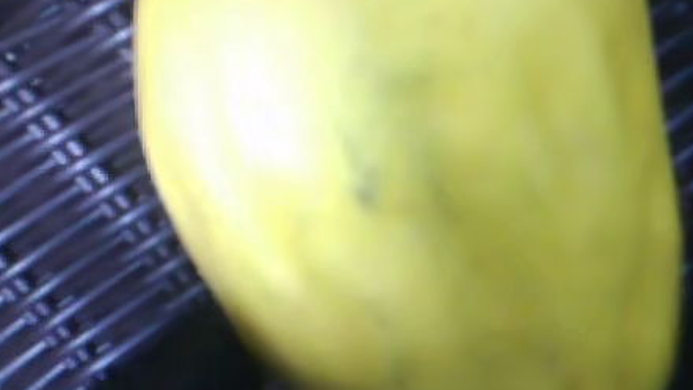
How far would the fingers have to move in a straight line to touch the mango at (x=409, y=141) in meters? Answer in JSON.
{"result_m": 0.05}
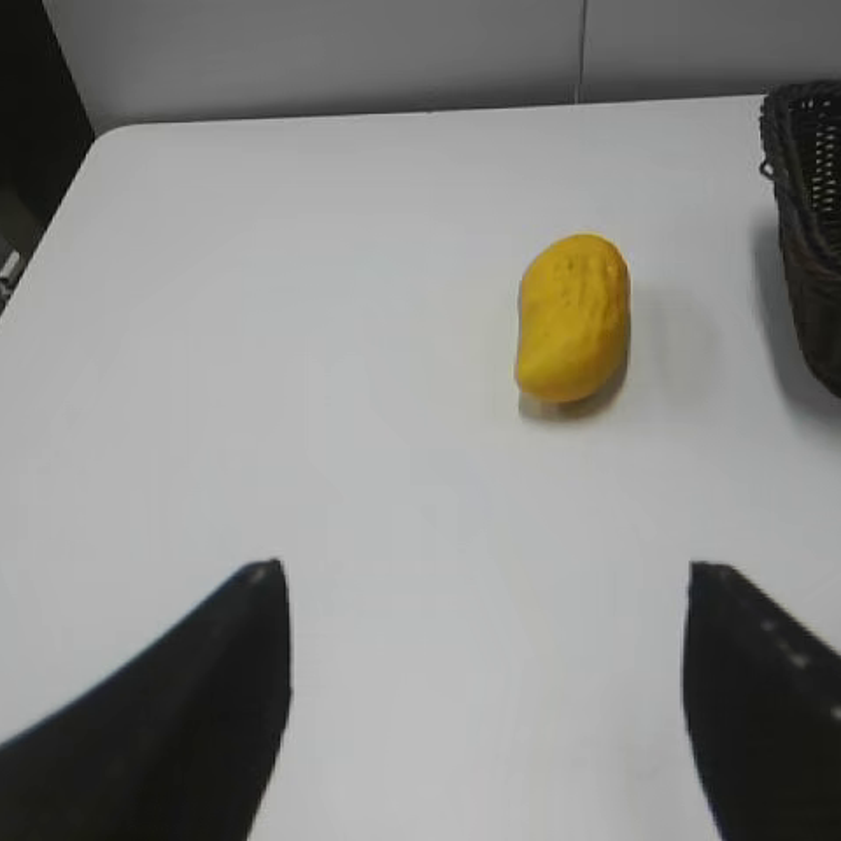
How far would the fingers have to move in a straight line to touch the mango at (x=572, y=318) in meters? Answer in JSON.
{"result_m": 0.33}
